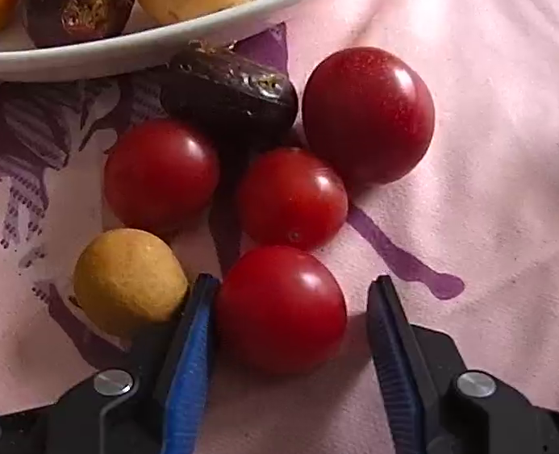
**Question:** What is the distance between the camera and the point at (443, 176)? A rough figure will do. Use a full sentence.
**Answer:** From the viewpoint of this photo, the point at (443, 176) is 15 cm away.

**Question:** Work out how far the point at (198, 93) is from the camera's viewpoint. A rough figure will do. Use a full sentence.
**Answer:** The z-distance from the camera to the point at (198, 93) is 13 cm.

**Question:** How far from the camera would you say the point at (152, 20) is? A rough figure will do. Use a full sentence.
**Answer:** Seen from the camera, the point at (152, 20) lies at a depth of 16 cm.

